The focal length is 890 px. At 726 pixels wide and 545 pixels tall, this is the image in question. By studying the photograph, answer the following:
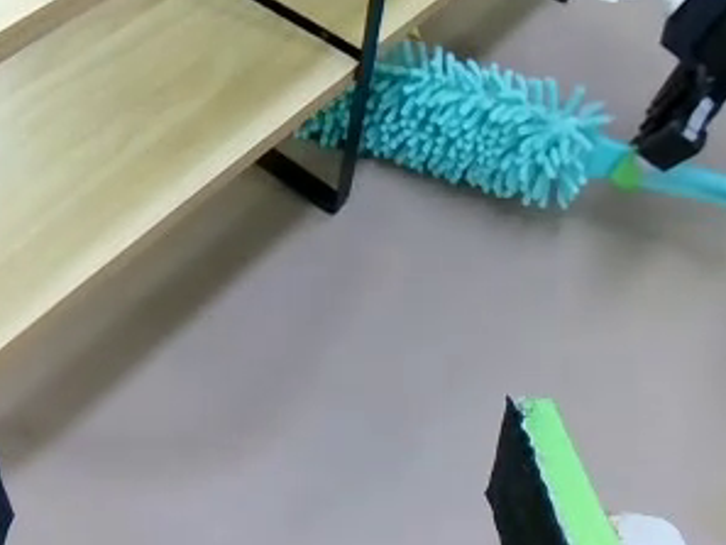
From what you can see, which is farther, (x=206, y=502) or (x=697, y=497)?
(x=697, y=497)

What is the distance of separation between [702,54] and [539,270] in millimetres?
218

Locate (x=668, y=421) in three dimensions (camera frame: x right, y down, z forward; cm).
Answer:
(23.4, 11.4, 64.6)

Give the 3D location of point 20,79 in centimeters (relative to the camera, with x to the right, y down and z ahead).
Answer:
(-22.0, -12.4, 53.5)

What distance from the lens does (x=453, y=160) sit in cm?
70.9

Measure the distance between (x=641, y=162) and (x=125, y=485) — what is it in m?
0.446

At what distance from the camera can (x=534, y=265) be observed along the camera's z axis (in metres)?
0.713

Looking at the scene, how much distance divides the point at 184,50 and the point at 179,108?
0.056 m

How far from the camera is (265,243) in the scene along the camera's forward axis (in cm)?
68.5

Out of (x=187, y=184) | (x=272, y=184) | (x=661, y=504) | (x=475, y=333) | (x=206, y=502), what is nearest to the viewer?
(x=187, y=184)

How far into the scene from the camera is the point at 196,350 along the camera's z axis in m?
0.621

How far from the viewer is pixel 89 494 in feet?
1.793

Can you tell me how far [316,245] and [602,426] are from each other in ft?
0.848

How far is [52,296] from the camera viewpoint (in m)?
0.446

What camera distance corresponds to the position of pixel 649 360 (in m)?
0.676

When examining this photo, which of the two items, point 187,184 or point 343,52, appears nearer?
point 187,184

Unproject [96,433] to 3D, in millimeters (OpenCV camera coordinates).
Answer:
(-177, 110, 572)

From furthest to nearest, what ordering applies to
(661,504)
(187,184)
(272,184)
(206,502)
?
(272,184)
(661,504)
(206,502)
(187,184)

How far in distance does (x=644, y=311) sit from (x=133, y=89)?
17.10 inches

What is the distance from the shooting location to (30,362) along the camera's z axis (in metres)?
0.592

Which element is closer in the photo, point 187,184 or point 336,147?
point 187,184

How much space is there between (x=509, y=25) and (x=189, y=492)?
1.904 ft

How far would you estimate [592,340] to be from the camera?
678mm
